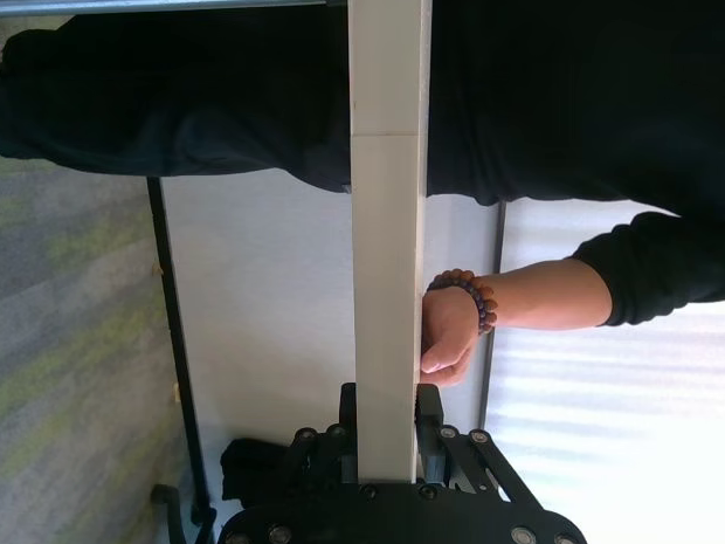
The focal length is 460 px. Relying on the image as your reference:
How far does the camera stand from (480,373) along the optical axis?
1.381 m

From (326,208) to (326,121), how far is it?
2.367ft

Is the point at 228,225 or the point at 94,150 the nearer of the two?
the point at 94,150

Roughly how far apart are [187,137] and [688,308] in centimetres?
127.3

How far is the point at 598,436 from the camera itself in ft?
4.481

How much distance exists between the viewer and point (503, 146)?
0.584 m

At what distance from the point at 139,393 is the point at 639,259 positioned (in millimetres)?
1307

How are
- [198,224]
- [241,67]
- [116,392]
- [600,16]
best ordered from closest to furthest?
[600,16]
[241,67]
[116,392]
[198,224]

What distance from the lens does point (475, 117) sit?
574mm

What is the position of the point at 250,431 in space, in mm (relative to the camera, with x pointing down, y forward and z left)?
(546, 1576, 384)

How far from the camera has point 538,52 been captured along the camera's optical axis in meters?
0.528

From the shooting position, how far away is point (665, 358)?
126.2cm

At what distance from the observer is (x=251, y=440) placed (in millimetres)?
1572

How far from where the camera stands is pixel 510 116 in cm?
56.1

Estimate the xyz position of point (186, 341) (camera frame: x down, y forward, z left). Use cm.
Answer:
(22.6, 150.3, 57.7)

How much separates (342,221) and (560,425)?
0.886 metres

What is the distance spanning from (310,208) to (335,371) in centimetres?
51.7

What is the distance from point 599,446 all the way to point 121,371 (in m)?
1.394

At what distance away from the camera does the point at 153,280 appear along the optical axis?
4.519ft

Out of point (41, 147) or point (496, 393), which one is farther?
point (496, 393)

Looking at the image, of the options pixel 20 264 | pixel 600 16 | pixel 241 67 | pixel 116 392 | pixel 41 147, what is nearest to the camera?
pixel 600 16

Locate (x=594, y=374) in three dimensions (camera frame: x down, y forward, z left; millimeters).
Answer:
(293, 1309, -659)
